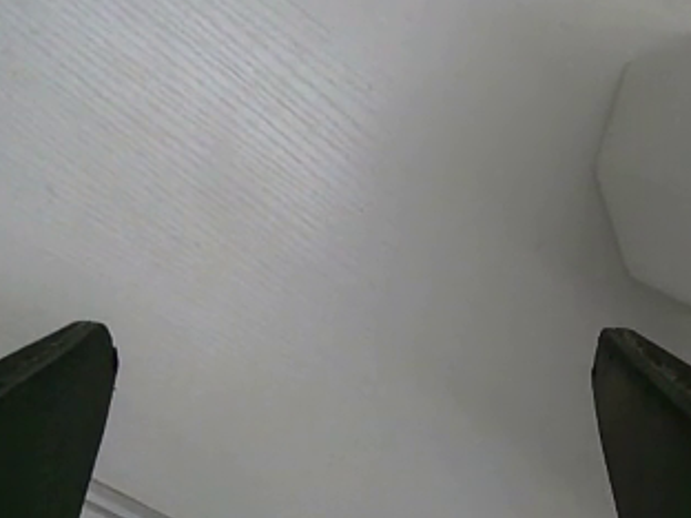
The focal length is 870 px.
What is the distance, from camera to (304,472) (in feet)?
1.294

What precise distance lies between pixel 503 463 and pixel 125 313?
20.3cm

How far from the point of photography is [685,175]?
39.4cm

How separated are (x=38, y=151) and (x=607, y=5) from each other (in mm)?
302

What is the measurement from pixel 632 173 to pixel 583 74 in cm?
6.2

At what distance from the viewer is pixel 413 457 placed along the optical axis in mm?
416

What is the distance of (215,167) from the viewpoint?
0.377 meters

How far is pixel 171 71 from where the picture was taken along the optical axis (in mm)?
369

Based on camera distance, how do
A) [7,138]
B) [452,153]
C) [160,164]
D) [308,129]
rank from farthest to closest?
[452,153], [308,129], [160,164], [7,138]

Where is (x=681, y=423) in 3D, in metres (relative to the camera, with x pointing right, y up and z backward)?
(0.041, -0.020, -0.104)

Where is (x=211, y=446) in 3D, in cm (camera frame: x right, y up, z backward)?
(-5.7, -8.0, -37.7)

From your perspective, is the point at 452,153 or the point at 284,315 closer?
the point at 284,315

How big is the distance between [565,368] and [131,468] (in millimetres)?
224

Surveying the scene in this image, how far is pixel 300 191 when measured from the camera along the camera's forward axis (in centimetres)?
39.2

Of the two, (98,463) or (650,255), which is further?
(650,255)

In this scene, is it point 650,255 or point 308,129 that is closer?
point 308,129

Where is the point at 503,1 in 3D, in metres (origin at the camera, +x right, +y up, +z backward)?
(0.080, 0.131, -0.435)

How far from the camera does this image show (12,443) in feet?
0.370

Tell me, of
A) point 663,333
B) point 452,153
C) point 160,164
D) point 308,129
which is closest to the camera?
point 160,164

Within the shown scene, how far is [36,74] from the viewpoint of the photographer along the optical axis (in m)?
0.348

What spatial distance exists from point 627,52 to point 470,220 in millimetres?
138

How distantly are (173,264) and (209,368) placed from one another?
0.155 feet

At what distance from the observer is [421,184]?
41.8 centimetres
